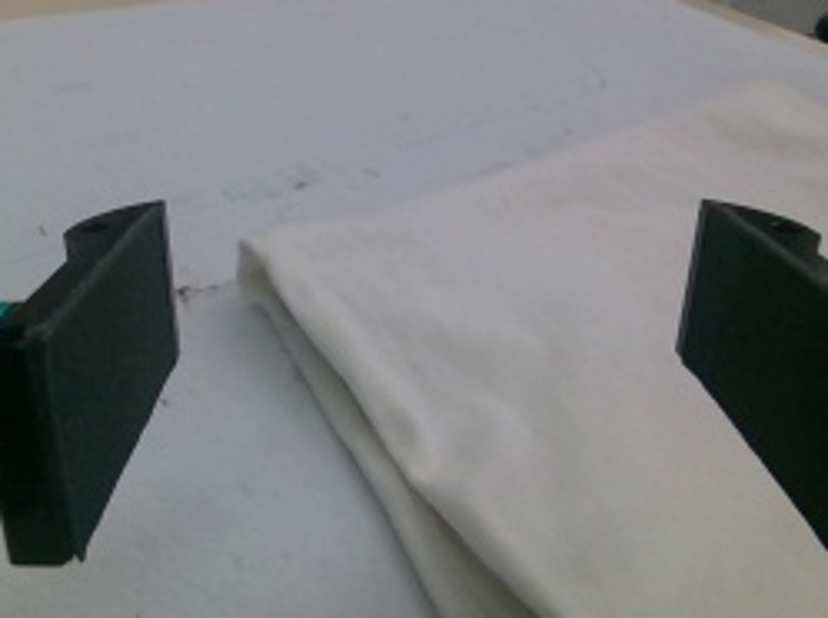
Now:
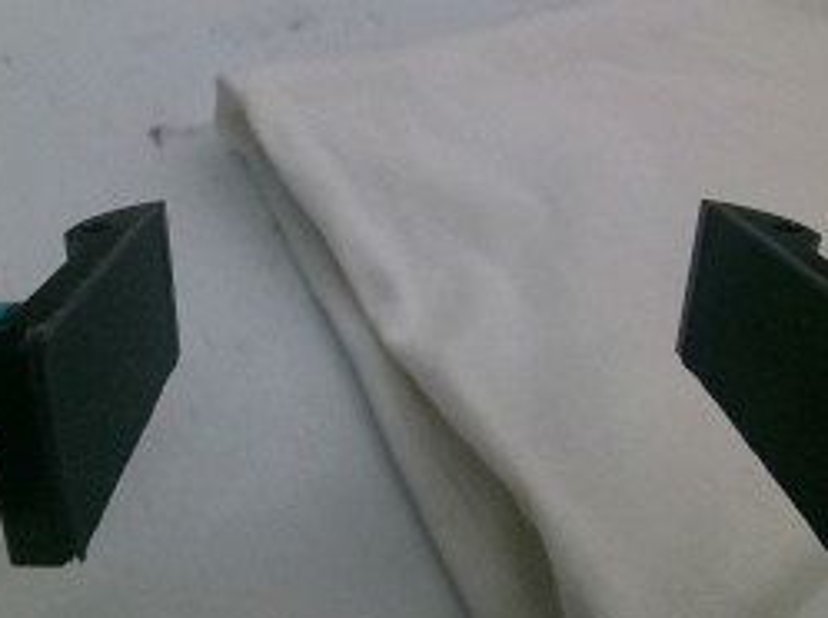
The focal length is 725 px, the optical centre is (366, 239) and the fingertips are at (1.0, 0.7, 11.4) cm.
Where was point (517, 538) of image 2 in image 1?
out of view
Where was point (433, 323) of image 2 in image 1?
[454, 461]
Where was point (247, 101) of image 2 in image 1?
[268, 261]
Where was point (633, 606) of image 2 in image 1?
out of view
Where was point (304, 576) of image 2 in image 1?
out of view
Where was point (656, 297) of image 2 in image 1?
[652, 422]
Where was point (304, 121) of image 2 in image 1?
[320, 277]
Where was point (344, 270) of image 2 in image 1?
[367, 415]
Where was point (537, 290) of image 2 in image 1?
[545, 423]
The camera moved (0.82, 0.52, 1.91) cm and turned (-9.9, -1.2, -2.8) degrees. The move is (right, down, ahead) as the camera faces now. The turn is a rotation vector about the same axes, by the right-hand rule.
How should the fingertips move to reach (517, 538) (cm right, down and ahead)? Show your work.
Same point in image 1: out of view, so can't triangulate
Depth ≈ 13.9 cm
Right of the camera = (x - centre x) * depth / focal length = (517 - 366) * 13.9 / 725 = 2.9 cm
Down from the camera = (y - centre y) * depth / focal length = (538 - 239) * 13.9 / 725 = 5.7 cm
Offset = (right, down, depth) - fingertips = (2.9, 5.7, 13.9) - (1.0, 0.7, 11.4) = (1.9, 5.0, 2.5) cm
Between the fingers? no
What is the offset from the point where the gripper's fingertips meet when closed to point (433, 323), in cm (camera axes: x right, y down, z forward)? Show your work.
Same point in image 1: (454, 461)
Lens distortion: small
Without the rotation = (454, 461) rotated by (9.9, 1.2, 2.8) degrees = (458, 334)
Parallax in x = 458 - 433 = 25 px
Pixels from centre = 458 - 366 = 92 px
Depth = (focal length * move right - pixels from centre * move ahead) / parallax = (725 * 0.82 - 92 * 1.91) / 25 = (594.5 - 175.72) / 25 = 418.78 / 25 = 16.8 cm
Right of the camera = (x - centre x) * depth / focal length = (433 - 366) * 16.8 / 725 = 1.6 cm
Down from the camera = (y - centre y) * depth / focal length = (323 - 239) * 16.8 / 725 = 1.9 cm
Offset = (right, down, depth) - fingertips = (1.6, 1.9, 16.8) - (1.0, 0.7, 11.4) = (0.6, 1.2, 5.4) cm
Between the fingers? no
